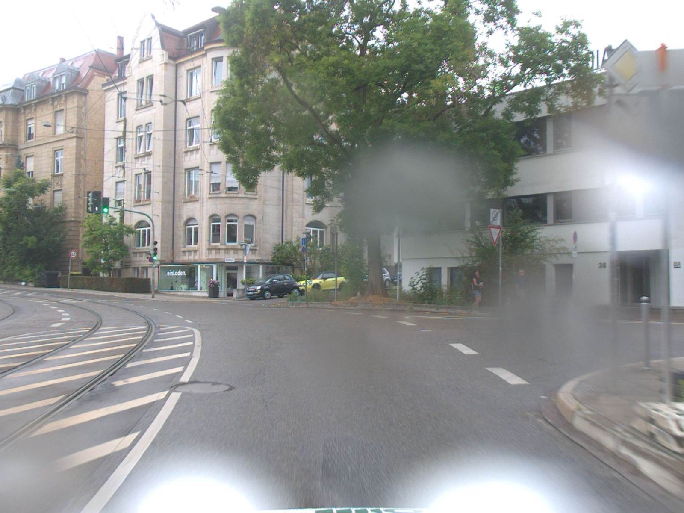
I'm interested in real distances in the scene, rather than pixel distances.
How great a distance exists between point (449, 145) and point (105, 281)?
35685 mm

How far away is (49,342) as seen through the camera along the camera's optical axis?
14641 millimetres

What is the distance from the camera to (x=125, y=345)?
13407mm

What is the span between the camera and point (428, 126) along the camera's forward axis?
2384 cm

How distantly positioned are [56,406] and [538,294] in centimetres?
2602

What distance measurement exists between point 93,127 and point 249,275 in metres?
23.2

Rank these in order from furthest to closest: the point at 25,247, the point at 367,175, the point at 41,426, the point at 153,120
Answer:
1. the point at 25,247
2. the point at 153,120
3. the point at 367,175
4. the point at 41,426

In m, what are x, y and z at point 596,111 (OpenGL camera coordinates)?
(11.22, 6.08, -30.53)

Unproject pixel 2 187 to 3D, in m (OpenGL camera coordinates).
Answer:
(-30.55, 5.94, -61.81)

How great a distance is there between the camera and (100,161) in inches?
2598

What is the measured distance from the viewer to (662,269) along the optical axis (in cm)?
3053

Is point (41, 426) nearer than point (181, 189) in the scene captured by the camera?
Yes

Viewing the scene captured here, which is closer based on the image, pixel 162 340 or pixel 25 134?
pixel 162 340

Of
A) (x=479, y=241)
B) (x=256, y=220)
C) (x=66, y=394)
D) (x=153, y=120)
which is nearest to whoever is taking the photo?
(x=66, y=394)

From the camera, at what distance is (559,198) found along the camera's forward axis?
1256 inches

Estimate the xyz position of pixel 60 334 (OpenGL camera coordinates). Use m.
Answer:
(-6.88, -1.82, -16.78)

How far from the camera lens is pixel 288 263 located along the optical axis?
168 feet

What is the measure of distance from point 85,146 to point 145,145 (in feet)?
43.5

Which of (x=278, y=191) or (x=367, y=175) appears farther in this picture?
(x=278, y=191)

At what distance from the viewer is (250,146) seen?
31.6 m

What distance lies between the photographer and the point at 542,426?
21.7 ft

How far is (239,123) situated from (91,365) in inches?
861

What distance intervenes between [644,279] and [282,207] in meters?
27.1
